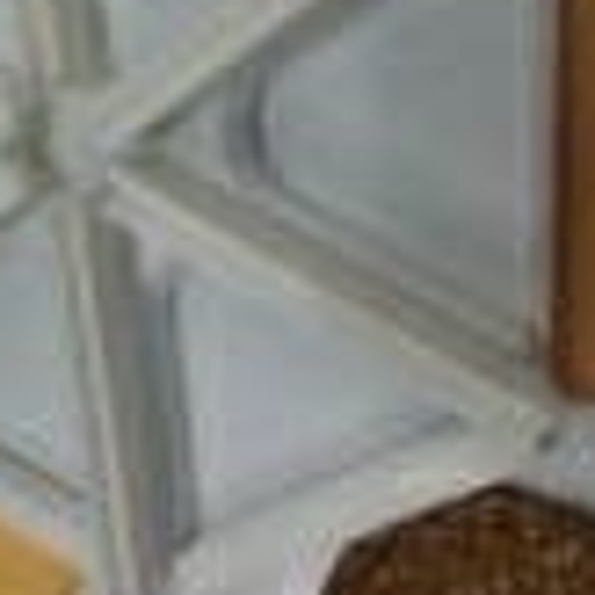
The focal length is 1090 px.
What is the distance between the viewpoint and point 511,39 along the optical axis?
0.538ft

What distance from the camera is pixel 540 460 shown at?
0.19m

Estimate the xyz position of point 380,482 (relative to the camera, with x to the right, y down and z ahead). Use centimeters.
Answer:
(1.5, 3.2, 19.0)

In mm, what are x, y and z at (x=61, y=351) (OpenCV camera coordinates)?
(-45, 10, 207)

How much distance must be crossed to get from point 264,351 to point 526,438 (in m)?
0.05

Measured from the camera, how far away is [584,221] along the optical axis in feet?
0.52

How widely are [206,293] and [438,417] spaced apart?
47mm

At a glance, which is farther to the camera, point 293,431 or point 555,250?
point 293,431

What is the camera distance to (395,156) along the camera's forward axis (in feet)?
0.58

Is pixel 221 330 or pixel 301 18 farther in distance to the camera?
pixel 221 330

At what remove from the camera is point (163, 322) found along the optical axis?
197 millimetres

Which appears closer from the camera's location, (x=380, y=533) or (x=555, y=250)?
(x=555, y=250)

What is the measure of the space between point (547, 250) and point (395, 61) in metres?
0.04

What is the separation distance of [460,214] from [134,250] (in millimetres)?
55

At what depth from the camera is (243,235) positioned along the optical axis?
17.1 centimetres

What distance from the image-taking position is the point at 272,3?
0.15m

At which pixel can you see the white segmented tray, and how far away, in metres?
[76, 148], 0.174 metres

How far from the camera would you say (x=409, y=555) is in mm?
197
